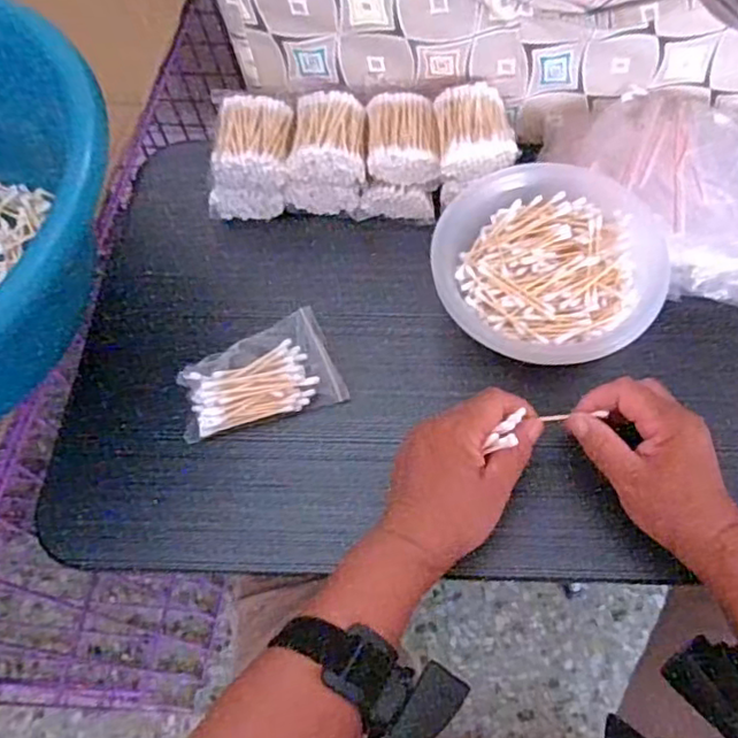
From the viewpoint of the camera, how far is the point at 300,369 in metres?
0.521

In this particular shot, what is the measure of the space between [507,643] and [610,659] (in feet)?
0.445

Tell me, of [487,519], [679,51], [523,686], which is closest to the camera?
[487,519]

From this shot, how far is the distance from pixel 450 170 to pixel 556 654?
0.639 m

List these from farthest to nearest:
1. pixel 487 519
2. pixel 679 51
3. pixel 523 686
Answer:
pixel 523 686 → pixel 679 51 → pixel 487 519

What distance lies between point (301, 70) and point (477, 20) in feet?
0.486

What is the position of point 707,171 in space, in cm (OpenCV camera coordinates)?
(27.3, -15.7, 52.2)

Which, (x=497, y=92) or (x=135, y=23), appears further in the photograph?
(x=135, y=23)

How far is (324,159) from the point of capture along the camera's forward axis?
550 mm

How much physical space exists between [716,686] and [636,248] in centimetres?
30.2

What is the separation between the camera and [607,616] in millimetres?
867

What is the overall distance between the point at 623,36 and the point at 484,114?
122 mm

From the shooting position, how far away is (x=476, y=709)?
2.758ft

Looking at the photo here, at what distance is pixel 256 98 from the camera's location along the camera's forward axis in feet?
1.900

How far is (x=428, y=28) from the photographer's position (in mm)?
530

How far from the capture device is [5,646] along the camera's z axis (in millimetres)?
939

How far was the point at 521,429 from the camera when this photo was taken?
42.9 cm

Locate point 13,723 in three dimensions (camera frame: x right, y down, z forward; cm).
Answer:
(-42.1, 43.5, 89.2)

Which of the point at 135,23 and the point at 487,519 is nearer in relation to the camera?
the point at 487,519

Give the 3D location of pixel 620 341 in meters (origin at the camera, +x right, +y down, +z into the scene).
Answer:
(0.179, -0.018, 0.463)

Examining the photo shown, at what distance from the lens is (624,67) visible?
54.5 centimetres

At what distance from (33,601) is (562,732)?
702 mm
